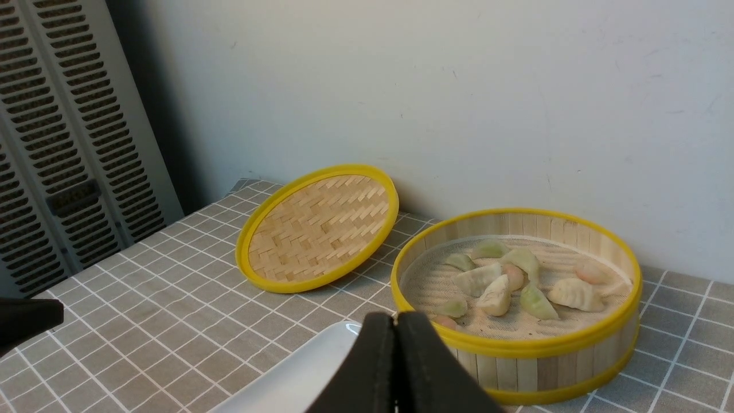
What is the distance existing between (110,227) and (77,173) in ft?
0.463

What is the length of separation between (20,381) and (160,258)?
0.233 metres

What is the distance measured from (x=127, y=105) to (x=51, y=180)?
213 millimetres

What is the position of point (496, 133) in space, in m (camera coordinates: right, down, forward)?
(0.161, -0.096, 0.639)

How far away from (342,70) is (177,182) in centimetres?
68.7

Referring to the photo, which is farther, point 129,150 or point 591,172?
point 129,150

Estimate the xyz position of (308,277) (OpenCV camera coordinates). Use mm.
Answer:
(-66, 77, 604)

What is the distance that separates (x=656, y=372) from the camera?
46.6 cm

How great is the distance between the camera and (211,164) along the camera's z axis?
1.116 meters

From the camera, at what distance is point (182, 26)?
936mm

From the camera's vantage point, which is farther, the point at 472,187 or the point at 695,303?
the point at 472,187

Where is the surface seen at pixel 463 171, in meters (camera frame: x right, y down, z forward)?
(0.132, -0.055, 0.697)

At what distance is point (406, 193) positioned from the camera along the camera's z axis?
30.80 inches

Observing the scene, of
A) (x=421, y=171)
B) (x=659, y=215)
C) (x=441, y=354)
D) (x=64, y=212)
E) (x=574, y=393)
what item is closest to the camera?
(x=441, y=354)

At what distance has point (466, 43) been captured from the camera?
601 mm

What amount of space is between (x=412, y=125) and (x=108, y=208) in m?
0.743

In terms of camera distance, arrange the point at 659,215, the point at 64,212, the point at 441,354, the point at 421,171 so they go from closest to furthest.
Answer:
the point at 441,354 < the point at 659,215 < the point at 421,171 < the point at 64,212

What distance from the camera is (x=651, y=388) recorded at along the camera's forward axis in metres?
0.452

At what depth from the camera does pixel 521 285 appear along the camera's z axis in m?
0.546

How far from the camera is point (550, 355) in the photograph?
430 mm

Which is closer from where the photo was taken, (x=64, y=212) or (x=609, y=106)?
(x=609, y=106)

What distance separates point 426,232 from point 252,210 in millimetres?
355

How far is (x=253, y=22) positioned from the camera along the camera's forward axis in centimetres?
81.3
